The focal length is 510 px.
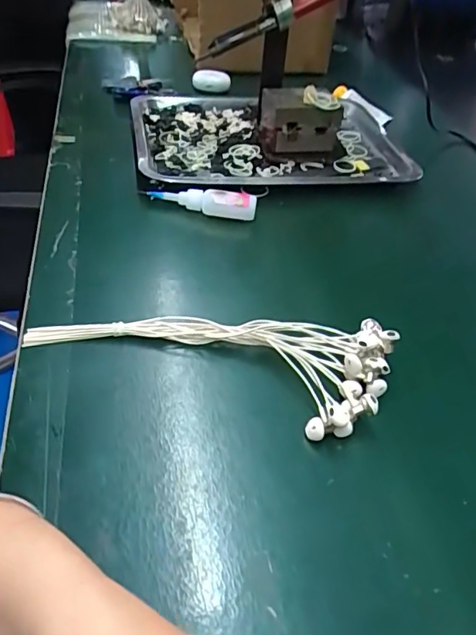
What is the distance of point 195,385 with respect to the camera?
386mm

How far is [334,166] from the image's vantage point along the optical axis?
2.155ft

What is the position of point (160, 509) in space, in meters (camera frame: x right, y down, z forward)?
(-0.047, 0.117, 0.309)

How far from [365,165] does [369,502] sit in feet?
1.56

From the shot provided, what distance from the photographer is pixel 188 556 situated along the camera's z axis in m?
0.29

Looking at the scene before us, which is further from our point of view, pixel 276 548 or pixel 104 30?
pixel 104 30

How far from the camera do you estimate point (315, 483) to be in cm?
33.2

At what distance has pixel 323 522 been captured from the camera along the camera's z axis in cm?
31.2

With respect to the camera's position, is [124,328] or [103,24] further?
[103,24]

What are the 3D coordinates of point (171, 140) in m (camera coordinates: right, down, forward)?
(-0.088, -0.231, 0.666)

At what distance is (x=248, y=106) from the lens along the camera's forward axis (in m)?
0.77

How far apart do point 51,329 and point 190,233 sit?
207mm

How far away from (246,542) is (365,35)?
1.16 m

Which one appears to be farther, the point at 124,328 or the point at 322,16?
the point at 322,16

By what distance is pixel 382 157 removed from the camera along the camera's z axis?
27.21 inches

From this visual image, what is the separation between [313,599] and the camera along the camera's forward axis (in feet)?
0.91

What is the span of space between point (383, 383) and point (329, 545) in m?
0.13

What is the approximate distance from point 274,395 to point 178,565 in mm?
139

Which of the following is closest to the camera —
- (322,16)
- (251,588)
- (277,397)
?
(251,588)

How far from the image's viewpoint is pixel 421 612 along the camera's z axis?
281mm

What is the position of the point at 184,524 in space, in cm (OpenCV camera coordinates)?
(-3.2, 12.4, 30.4)

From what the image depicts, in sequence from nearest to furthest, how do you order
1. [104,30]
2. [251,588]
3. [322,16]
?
[251,588], [322,16], [104,30]

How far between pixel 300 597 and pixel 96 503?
132 millimetres
